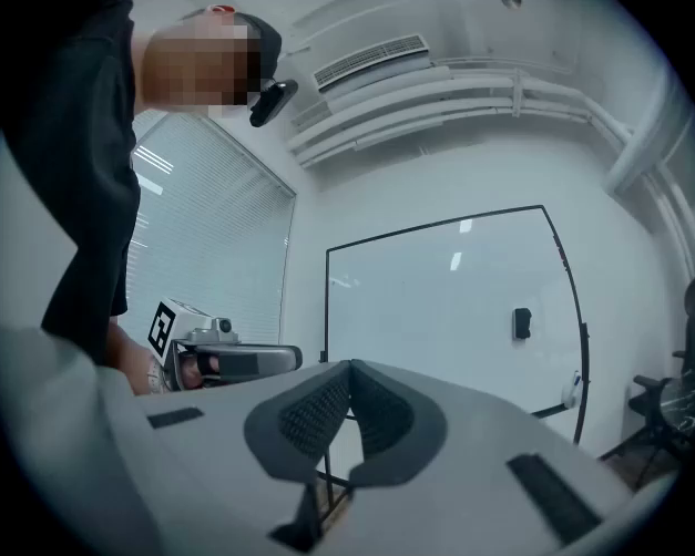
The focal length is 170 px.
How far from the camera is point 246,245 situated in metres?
0.939

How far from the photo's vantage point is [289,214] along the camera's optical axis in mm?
1306

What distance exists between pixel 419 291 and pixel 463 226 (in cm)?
38.4

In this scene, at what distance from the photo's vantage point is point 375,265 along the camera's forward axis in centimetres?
84.3

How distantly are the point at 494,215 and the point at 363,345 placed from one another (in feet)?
2.926

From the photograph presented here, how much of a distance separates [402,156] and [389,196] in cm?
51.8

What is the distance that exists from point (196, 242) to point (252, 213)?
0.421 m

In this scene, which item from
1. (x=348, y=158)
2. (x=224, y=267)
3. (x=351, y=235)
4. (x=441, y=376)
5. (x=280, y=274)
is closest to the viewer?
(x=441, y=376)

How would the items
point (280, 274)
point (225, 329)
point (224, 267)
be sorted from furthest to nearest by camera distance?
point (280, 274)
point (224, 267)
point (225, 329)

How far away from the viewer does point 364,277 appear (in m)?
0.853

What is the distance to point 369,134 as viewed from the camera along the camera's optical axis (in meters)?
1.190

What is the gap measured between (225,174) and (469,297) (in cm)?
148.0

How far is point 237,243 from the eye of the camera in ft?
2.908

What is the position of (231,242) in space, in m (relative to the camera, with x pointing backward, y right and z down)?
(-0.848, -0.674, -0.209)

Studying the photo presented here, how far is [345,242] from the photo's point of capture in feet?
4.482

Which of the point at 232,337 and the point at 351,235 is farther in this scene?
the point at 351,235

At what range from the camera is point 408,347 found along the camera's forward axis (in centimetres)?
66.0

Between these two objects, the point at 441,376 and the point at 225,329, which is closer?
the point at 225,329

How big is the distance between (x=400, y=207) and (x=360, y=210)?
1.139 ft

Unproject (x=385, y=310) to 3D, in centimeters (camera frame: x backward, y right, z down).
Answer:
(-75.3, 17.4, 15.2)

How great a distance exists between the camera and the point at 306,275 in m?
1.354

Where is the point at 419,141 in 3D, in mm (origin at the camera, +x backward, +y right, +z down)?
(-1310, 710, -1366)
